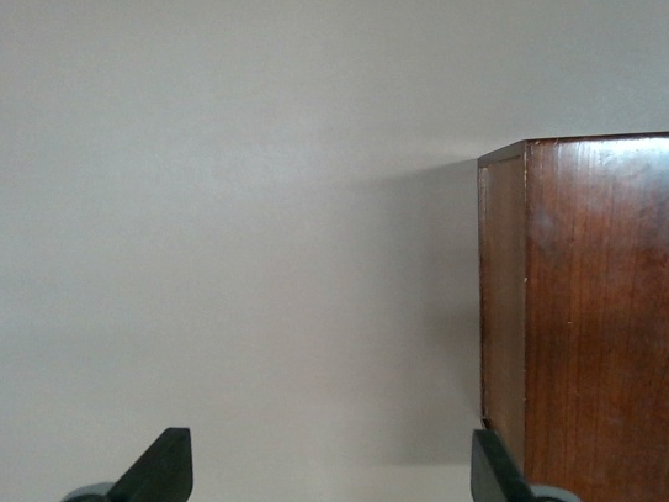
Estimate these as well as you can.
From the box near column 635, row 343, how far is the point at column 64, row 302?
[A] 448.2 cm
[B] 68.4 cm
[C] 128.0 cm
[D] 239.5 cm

[B] 68.4 cm

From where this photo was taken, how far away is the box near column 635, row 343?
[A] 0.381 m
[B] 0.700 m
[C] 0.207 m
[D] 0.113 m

[A] 0.381 m

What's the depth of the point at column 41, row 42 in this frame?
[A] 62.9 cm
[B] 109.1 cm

[A] 62.9 cm

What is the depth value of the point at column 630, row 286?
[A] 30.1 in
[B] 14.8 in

[B] 14.8 in

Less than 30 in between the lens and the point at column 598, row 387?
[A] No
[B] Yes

[B] Yes

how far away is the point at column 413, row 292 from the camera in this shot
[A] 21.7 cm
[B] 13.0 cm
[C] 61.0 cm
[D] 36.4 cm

[C] 61.0 cm

